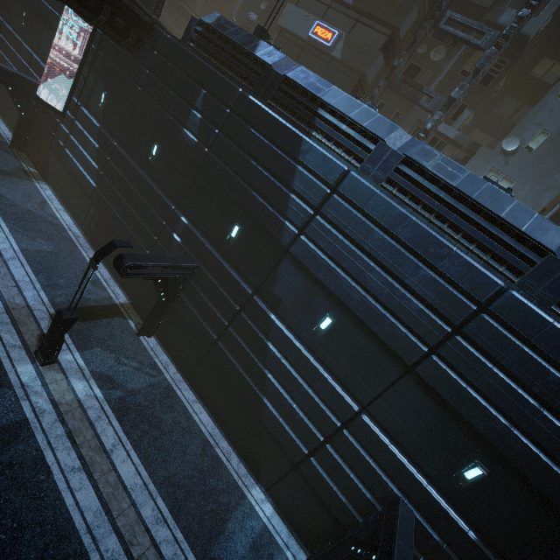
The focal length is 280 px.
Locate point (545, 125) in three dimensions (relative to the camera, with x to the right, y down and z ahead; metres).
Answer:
(15.95, -9.27, 16.81)

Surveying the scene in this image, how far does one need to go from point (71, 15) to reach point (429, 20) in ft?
72.5

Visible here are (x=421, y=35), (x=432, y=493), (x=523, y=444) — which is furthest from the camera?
(x=421, y=35)

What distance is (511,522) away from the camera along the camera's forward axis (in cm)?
807

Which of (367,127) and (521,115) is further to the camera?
(521,115)

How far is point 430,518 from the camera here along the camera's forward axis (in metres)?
8.82

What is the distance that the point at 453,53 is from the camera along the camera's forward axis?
61.7ft

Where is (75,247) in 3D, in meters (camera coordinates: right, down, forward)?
(-11.74, -1.89, 16.09)

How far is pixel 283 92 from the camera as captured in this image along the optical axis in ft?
37.8

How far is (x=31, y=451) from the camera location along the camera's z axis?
8305 mm

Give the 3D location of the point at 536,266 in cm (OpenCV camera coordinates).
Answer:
(719, -38, 784)

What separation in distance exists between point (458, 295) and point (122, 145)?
17.6 m

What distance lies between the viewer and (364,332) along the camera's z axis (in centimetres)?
982

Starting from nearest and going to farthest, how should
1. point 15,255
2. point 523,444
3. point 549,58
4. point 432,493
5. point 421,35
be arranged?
point 523,444 → point 432,493 → point 15,255 → point 421,35 → point 549,58

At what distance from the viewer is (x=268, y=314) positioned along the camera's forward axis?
11320 millimetres

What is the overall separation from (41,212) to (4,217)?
86.0 inches

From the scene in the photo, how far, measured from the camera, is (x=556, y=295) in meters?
7.66

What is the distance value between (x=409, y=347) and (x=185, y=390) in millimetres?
10124

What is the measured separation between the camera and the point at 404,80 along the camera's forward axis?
60.9 ft

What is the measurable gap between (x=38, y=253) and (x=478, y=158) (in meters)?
26.3

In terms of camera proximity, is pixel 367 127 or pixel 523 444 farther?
pixel 367 127

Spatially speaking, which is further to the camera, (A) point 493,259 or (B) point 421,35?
(B) point 421,35

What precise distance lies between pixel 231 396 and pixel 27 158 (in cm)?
2232
